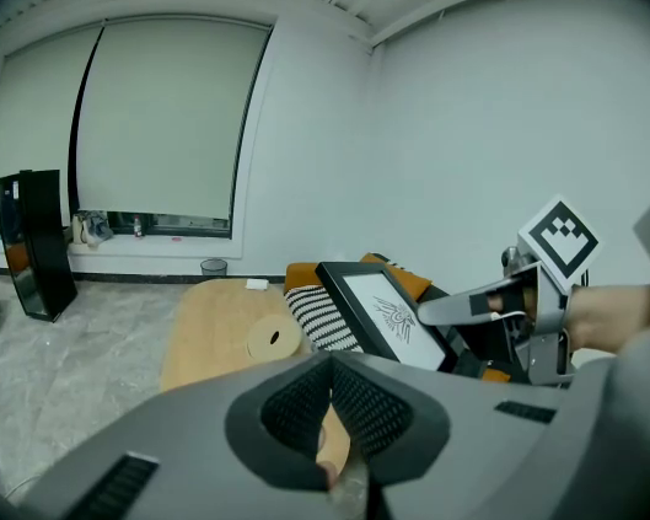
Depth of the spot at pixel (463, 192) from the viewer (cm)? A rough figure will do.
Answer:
85
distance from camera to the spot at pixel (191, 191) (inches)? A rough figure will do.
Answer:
55
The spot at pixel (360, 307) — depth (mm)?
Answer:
156
